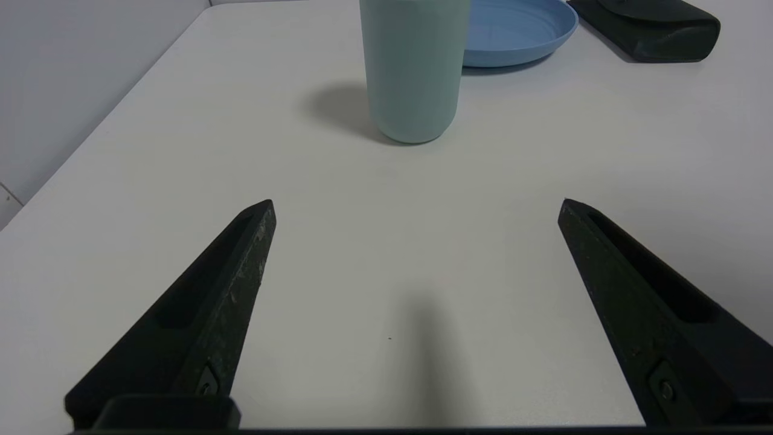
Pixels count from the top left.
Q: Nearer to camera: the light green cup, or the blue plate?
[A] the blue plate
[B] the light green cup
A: [B] the light green cup
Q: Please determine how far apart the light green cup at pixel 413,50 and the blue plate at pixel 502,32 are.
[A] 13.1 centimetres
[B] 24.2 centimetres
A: [B] 24.2 centimetres
